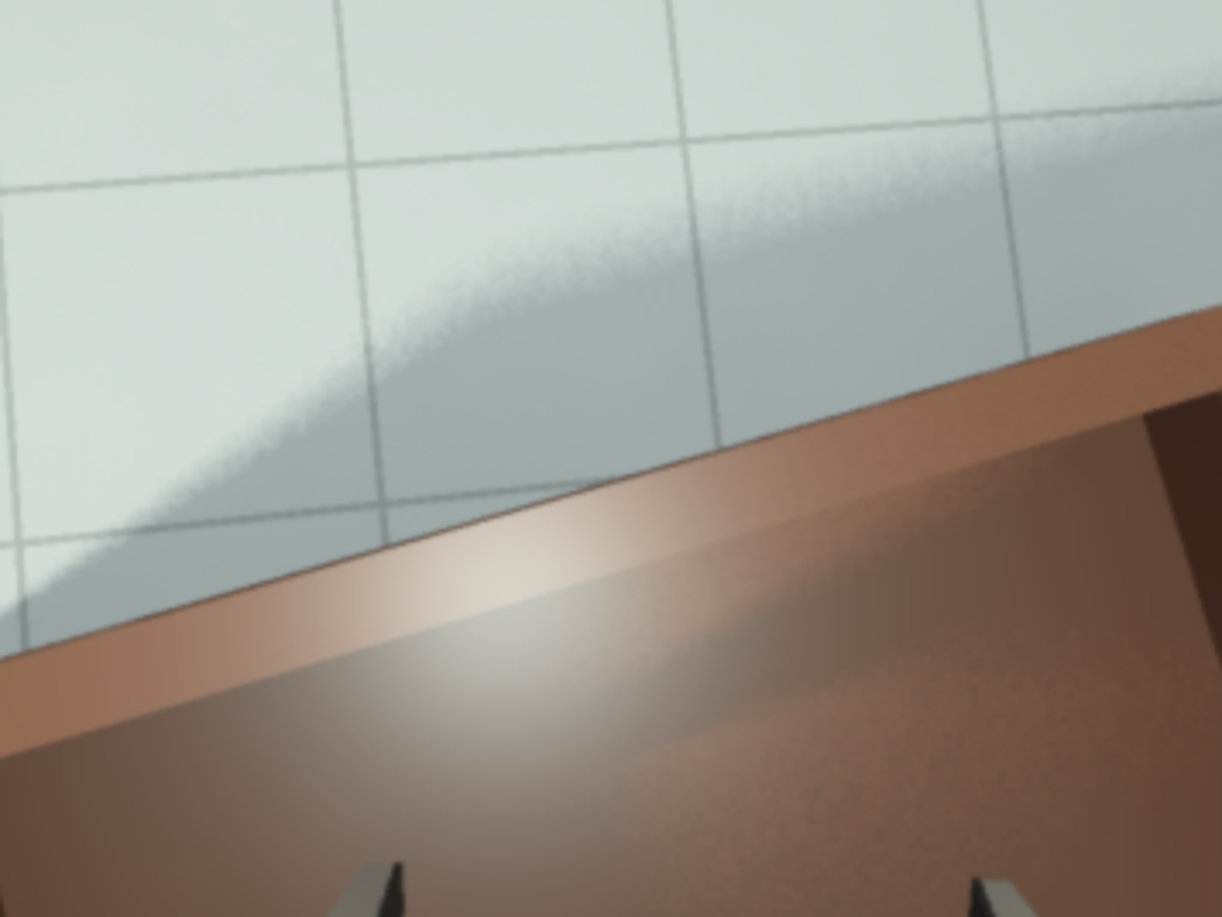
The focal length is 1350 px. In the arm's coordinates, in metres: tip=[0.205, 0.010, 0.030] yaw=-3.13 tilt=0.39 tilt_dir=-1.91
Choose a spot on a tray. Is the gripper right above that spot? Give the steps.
Tray: pixel (739, 808)
Going straight down, the gripper lands at: (661, 852)
Gap right in the image ~ 0.009 m
Gap up in the image ~ 0.005 m
Image right, in the arm's axes = (cos(yaw), sin(yaw)) = (cos(-3.13), sin(-3.13)) = (-1.000, -0.012)
Image up, in the arm's axes = (-sin(yaw), cos(yaw)) = (0.012, -1.000)
Move = gap right * image right + gap up * image up = 0.009 * (-1.000, -0.012) + 0.005 * (0.012, -1.000) = (-0.009, -0.005) m
Goal = tip + move = (0.205, 0.010) + (-0.009, -0.005) = (0.196, 0.005) m
Distance to move = sqrt((-0.009)**2 + (-0.005)**2) = 0.010 m
Lined up (within 0.02 m)? 0.010 < 0.02, so yes
